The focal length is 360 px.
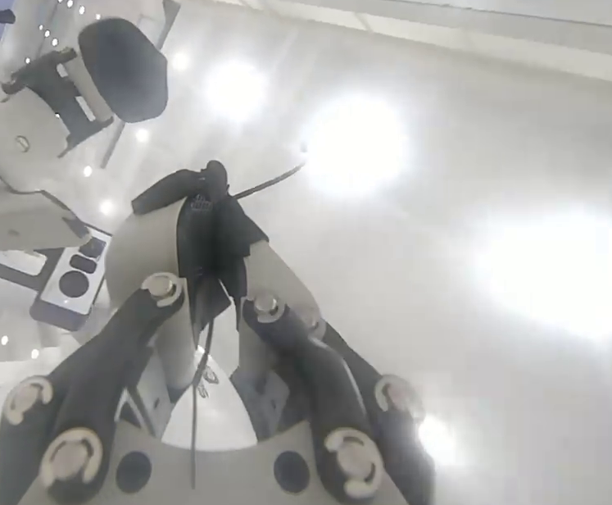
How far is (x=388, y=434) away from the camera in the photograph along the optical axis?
3.05 inches

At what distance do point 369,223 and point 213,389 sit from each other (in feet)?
9.840

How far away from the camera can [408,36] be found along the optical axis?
3211 mm

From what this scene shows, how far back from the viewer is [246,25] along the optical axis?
4471 millimetres

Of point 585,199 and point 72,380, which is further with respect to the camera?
point 585,199

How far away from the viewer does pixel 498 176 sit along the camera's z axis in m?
2.833

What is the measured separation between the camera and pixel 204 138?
4.773 metres

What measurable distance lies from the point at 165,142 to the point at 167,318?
580.0 cm

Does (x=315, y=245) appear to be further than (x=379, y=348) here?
Yes

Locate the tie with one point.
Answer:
(268, 182)

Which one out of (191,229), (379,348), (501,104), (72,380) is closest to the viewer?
(72,380)

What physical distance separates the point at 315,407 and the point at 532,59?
130.38 inches

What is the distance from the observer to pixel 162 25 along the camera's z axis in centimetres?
542.8

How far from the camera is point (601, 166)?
2538mm

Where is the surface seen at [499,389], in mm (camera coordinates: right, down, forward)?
(1139, 829, 2769)

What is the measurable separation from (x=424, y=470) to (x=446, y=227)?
3.090 metres

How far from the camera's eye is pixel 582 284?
100.79 inches

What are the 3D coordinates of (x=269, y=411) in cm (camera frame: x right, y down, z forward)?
(-1.0, 3.6, 9.0)
